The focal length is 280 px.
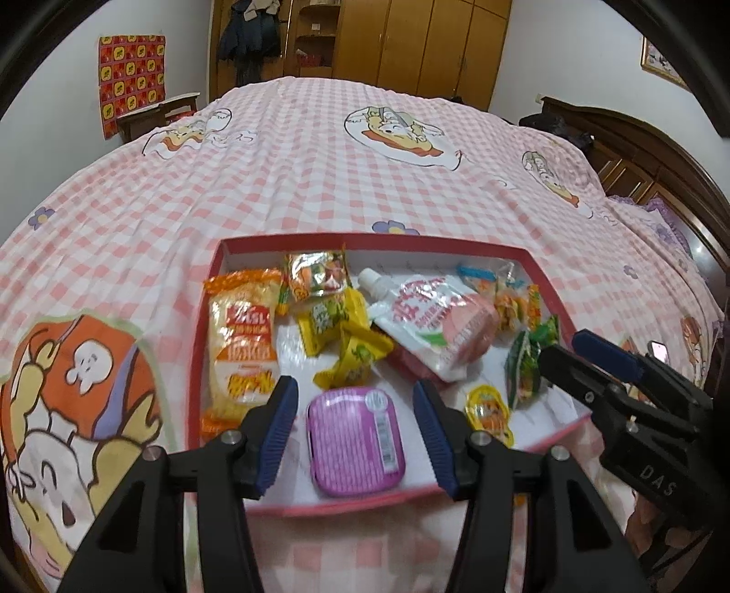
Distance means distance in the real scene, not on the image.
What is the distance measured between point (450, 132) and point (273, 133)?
0.486 m

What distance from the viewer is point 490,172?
545 mm

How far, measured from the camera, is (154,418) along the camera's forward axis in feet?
0.416

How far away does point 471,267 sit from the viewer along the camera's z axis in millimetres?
246

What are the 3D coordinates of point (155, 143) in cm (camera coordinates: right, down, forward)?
(-46.4, -39.6, 44.2)

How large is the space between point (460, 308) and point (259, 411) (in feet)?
0.448

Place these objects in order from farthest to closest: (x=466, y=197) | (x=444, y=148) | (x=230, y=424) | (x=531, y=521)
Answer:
1. (x=444, y=148)
2. (x=466, y=197)
3. (x=230, y=424)
4. (x=531, y=521)

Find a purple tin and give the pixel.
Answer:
(354, 439)

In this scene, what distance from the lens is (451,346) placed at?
15.0 centimetres

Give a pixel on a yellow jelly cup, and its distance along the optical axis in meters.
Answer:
[489, 408], 0.153 meters

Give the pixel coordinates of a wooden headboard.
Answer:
(639,150)

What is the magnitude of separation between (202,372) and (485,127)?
97.3 centimetres

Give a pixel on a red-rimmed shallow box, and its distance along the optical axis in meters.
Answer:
[207, 314], 0.150 meters

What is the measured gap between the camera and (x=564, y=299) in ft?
0.833

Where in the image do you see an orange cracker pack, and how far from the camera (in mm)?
(244, 338), 141 mm

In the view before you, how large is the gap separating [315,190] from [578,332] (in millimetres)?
309

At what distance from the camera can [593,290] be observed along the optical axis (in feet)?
0.838

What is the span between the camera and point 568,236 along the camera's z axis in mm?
406

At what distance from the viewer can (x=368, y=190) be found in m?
0.352

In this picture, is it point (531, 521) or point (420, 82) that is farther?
point (420, 82)

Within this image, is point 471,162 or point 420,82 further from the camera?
point 420,82

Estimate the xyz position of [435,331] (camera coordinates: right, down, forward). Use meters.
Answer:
(0.049, 0.012, 0.161)

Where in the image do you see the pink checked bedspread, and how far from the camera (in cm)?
[320, 160], 38.3 cm
